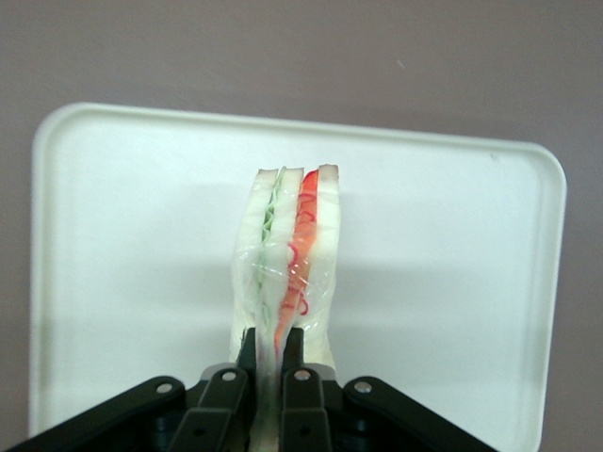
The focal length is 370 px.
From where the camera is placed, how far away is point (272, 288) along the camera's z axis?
0.140 metres

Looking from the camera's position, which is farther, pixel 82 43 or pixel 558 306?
pixel 558 306

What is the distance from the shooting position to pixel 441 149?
0.914 ft

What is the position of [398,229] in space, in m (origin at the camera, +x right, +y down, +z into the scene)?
(0.071, -0.001, 0.277)

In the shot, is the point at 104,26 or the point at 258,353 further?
the point at 104,26

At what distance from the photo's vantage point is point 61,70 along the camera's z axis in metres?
0.243

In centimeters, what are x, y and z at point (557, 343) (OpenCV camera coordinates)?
(21.0, 9.3, 30.1)

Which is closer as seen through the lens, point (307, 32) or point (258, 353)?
point (258, 353)

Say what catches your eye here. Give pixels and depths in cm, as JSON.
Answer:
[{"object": "sandwich", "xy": [287, 265], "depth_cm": 14.2}, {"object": "cream tray", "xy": [123, 245], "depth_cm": 25.2}]

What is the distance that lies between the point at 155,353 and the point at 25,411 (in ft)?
0.311

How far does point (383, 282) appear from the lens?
0.278 m

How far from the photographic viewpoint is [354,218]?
27.2 centimetres

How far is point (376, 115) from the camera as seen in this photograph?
272 mm

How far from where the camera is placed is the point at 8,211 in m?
0.243

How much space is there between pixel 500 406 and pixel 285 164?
26.1 cm

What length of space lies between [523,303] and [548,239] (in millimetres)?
56

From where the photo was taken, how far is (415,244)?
279 millimetres

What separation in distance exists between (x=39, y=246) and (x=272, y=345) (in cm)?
20.4
